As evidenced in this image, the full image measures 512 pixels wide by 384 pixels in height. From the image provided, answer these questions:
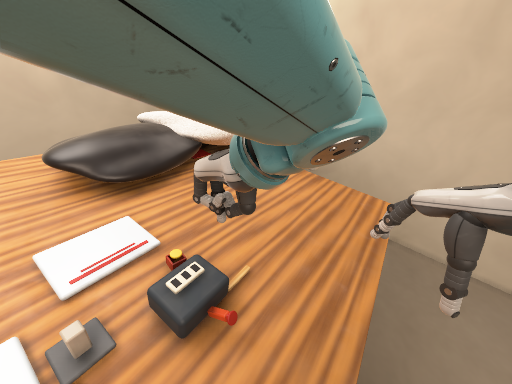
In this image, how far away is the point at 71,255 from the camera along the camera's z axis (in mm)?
462

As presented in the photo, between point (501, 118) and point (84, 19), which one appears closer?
point (84, 19)

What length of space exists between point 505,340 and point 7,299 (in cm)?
221.0

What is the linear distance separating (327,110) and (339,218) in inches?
28.36

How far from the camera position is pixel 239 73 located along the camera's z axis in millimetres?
63

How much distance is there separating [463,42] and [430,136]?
0.558 m

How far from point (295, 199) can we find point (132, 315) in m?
0.607

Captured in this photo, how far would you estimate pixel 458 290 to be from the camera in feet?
0.722

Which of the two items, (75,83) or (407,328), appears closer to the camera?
(407,328)

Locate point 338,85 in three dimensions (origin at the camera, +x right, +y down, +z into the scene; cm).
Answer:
(3.2, -4.1, 8.3)

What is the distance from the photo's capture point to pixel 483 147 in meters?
1.405

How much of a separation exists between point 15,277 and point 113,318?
224mm

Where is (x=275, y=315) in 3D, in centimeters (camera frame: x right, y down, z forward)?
(3.9, 24.4, 42.7)

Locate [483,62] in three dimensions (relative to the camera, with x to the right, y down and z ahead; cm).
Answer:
(135.2, -77.0, 128.3)

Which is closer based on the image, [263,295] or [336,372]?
[336,372]

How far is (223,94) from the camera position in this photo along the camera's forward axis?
0.069 metres

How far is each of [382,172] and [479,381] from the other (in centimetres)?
131.6

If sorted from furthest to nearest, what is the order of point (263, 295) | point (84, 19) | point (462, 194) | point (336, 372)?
point (263, 295)
point (336, 372)
point (462, 194)
point (84, 19)

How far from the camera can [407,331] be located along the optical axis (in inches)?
48.32

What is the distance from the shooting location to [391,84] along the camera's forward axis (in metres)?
1.562

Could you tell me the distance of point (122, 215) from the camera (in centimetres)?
60.9

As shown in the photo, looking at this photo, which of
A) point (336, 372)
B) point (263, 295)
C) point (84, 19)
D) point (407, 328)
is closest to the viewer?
point (84, 19)

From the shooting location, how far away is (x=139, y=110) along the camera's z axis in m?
1.906
